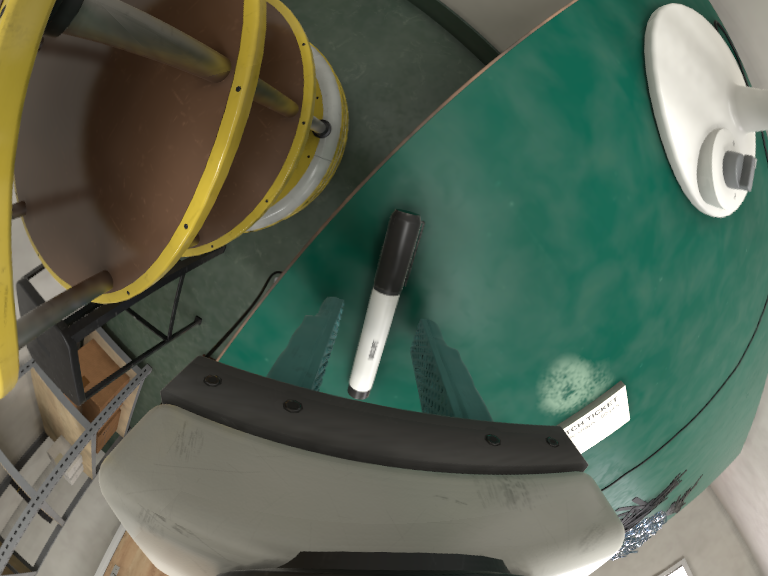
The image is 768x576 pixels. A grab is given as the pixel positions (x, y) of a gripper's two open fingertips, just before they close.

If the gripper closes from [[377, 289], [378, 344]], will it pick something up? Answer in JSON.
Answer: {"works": false, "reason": "too_narrow"}

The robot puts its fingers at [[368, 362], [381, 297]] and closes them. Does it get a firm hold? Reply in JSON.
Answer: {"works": false, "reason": "too_narrow"}

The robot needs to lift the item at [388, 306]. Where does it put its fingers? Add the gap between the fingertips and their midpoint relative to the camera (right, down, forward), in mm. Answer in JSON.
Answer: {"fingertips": [[350, 304], [408, 318]], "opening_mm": 39, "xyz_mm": [-3, 16, 196]}

